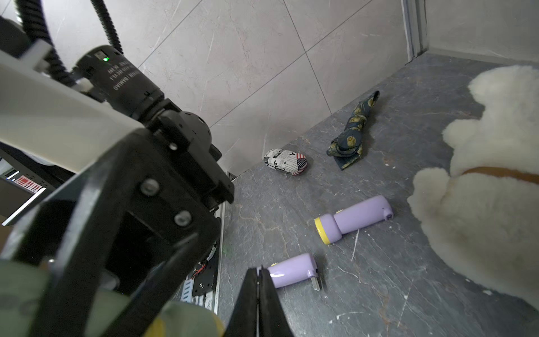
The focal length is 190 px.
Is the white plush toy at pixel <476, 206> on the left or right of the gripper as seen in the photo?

Right

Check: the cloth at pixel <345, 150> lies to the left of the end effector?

No

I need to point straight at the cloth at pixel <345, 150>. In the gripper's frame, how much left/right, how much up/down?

19.3 cm to the right / 6.9 cm down

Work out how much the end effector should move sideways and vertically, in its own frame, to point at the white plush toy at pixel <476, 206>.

20.9 cm to the right / 2.4 cm down

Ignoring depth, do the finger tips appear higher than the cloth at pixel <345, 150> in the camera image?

No

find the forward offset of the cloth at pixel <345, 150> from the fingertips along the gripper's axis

34.3 cm

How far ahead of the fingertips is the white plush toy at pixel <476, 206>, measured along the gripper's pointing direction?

8.7 cm

